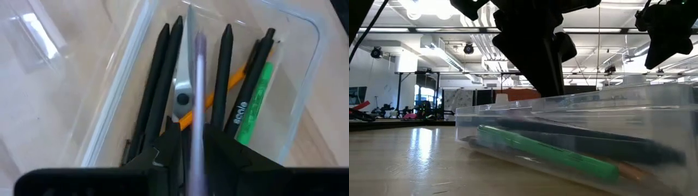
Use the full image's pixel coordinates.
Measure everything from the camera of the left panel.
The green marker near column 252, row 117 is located 6.4 cm from the end effector's fingertips.
